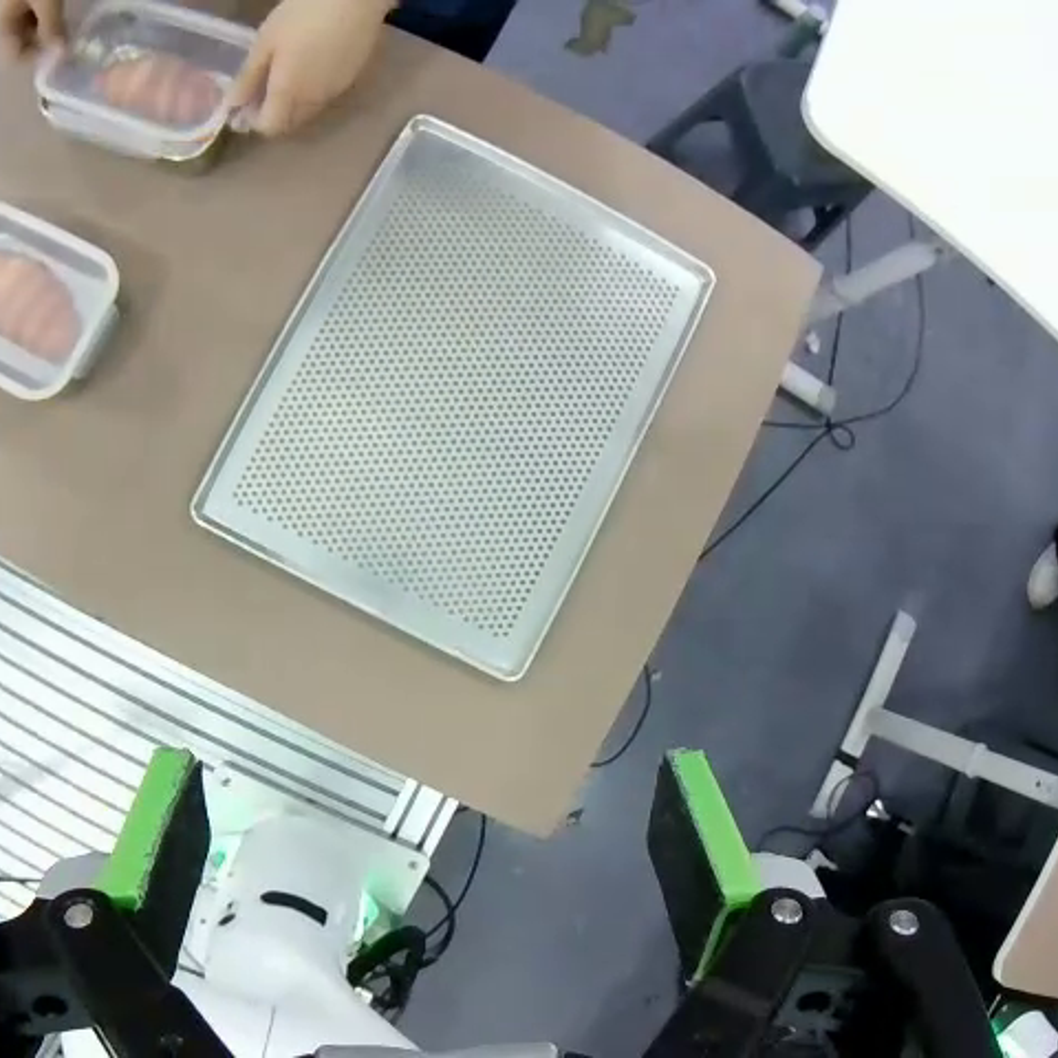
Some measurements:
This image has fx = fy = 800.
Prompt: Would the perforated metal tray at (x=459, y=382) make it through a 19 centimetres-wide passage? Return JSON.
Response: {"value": false}

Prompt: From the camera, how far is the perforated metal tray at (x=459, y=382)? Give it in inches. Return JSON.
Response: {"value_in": 25.6}

